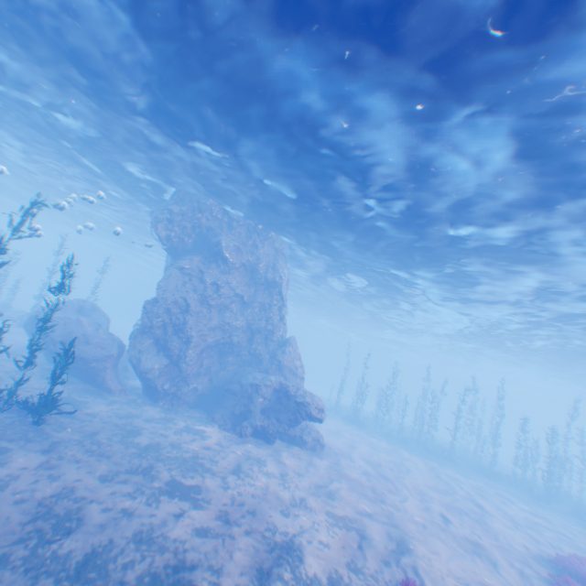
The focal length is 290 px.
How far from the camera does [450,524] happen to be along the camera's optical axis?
40.9 ft

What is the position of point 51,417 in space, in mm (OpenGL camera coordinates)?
(-8653, -4482, -10508)

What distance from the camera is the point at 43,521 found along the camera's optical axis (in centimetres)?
623

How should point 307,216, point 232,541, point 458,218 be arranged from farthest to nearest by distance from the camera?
point 307,216, point 458,218, point 232,541

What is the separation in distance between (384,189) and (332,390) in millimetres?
58366

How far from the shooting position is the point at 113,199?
25984 mm

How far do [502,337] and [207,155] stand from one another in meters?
31.5

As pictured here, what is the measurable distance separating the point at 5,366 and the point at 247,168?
15051 millimetres

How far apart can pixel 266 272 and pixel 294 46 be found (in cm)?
1340

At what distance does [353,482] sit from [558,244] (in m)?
14.1

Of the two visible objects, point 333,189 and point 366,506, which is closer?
point 366,506

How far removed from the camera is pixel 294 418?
15.2 m

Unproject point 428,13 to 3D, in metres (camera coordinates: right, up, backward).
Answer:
(3.04, 6.25, -6.55)

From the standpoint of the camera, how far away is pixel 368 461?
59.1ft

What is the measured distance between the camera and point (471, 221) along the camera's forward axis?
43.2ft

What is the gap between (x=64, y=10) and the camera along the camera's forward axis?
9.36 metres

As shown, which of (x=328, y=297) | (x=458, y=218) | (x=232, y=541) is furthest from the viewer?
(x=328, y=297)

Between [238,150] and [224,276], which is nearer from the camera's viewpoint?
[238,150]

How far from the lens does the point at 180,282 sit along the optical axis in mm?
17516

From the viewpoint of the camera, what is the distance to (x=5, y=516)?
240 inches

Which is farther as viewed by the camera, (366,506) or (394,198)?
(394,198)

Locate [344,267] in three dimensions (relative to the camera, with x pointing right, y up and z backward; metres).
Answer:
(4.29, 2.09, -24.31)

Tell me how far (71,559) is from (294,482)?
7.73 meters
